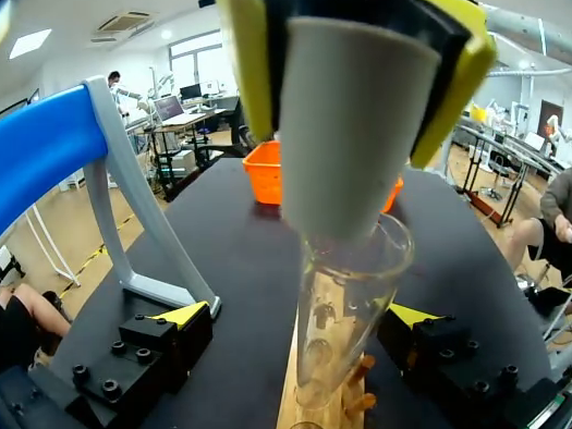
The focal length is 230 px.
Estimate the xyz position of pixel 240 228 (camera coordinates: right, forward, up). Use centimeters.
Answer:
(-7.8, 39.2, -2.3)

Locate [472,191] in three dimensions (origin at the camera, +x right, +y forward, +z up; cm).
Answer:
(232.0, 219.4, 31.4)

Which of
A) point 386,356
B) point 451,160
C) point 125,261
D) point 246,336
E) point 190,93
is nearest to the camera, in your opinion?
point 386,356

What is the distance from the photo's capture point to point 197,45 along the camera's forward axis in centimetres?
435.6

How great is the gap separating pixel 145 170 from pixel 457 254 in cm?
361.8

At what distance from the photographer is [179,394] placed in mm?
160

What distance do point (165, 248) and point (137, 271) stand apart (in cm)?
16.8

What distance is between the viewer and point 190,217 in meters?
0.426

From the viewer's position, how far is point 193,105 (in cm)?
456.8

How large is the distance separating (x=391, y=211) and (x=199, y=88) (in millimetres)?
5743

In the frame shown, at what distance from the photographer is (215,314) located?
245 millimetres

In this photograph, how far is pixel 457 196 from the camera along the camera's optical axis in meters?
0.477

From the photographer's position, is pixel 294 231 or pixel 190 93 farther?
pixel 190 93

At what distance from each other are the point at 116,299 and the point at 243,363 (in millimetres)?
214

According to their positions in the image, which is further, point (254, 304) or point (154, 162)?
point (154, 162)

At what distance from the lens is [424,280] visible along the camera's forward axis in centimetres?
27.5

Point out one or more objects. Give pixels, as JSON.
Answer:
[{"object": "white stopper", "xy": [352, 144]}, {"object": "test tube", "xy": [328, 309]}]

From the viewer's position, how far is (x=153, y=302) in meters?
0.257
